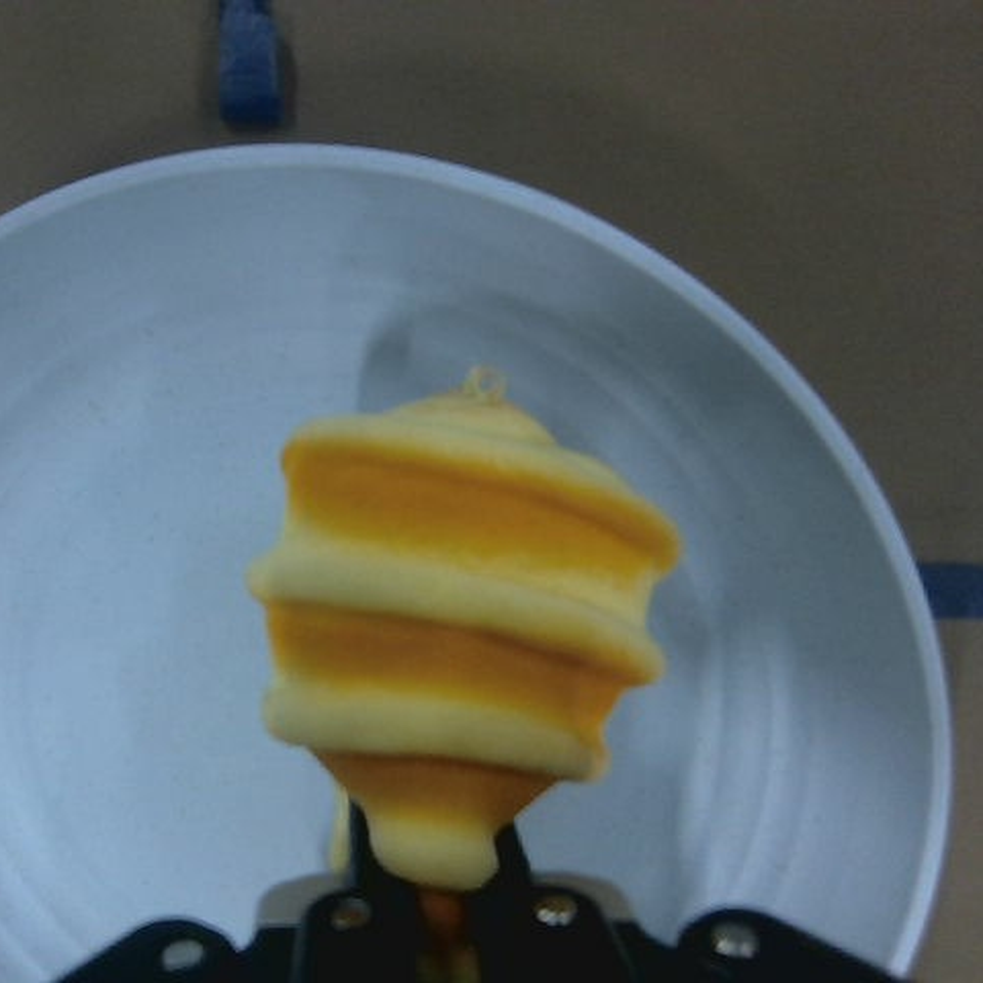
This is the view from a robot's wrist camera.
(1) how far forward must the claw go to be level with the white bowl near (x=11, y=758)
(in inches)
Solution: 1.3 in
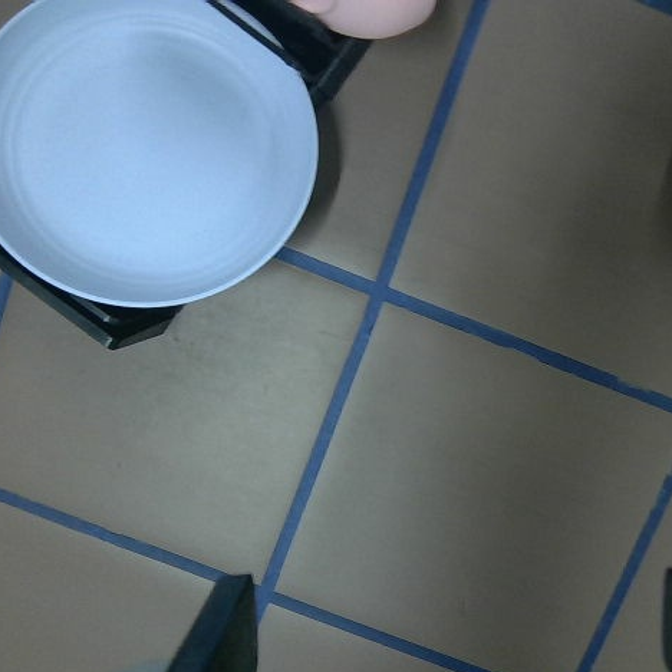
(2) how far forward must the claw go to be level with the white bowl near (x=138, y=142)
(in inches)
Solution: 11.0 in
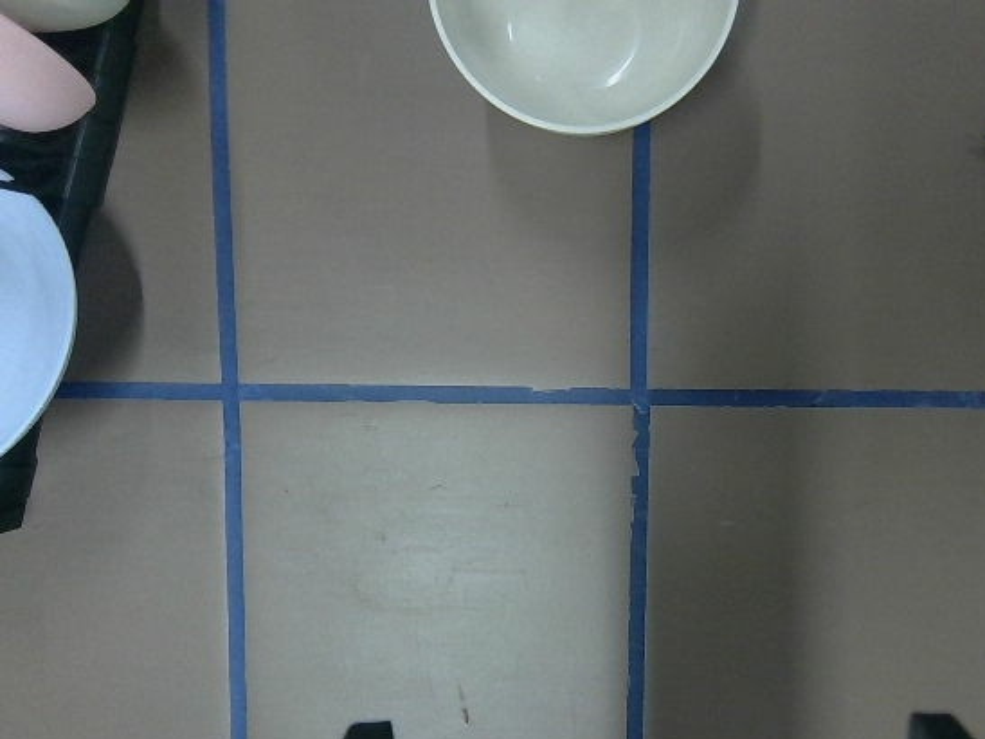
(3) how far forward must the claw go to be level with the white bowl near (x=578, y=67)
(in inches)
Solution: 12.8 in
